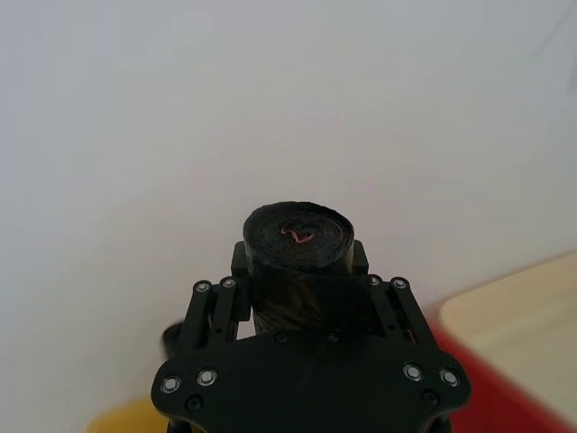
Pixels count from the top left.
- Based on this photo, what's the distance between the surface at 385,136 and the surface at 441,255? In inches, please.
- Straight line: 7.3 in.
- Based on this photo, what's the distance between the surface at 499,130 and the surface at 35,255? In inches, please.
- Straight line: 18.3 in.
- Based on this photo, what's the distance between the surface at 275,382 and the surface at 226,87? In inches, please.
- Straight line: 9.1 in.
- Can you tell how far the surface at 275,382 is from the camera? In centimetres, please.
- Around 10.8 cm.
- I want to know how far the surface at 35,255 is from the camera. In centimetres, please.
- It's about 27.6 cm away.
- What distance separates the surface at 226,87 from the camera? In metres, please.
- It's 0.278 m away.
